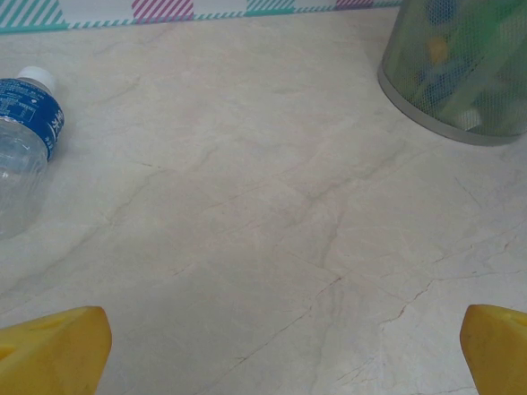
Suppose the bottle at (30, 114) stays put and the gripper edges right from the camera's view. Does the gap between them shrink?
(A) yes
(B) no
B
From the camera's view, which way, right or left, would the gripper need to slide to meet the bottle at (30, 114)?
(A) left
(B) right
A
